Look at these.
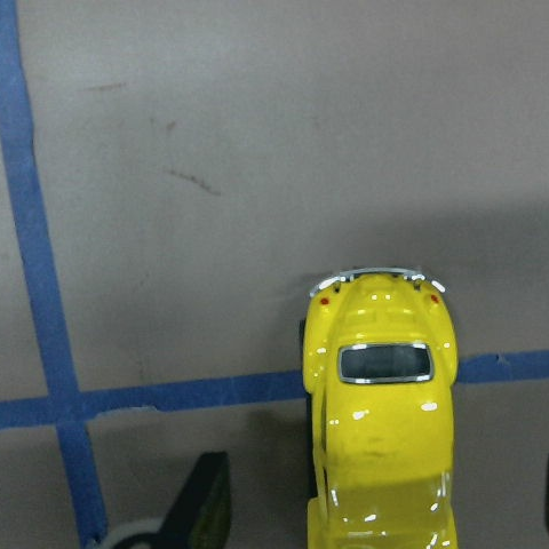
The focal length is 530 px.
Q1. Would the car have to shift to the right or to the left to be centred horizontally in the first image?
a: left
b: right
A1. a: left

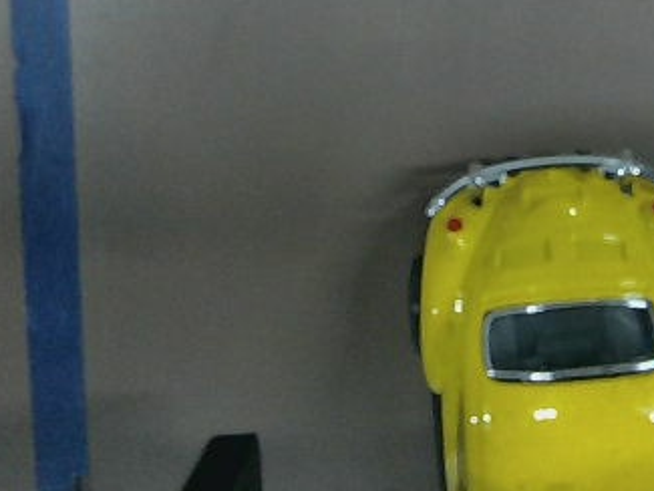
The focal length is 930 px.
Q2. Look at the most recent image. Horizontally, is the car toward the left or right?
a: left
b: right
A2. b: right

